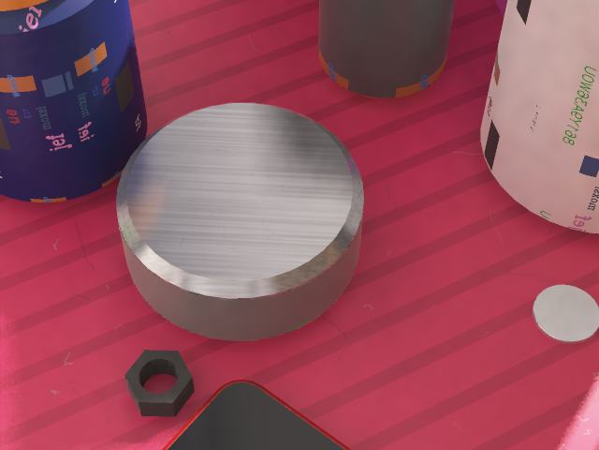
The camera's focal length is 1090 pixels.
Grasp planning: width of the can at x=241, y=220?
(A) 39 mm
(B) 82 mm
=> B
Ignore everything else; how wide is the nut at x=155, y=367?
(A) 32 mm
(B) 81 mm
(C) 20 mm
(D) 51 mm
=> C
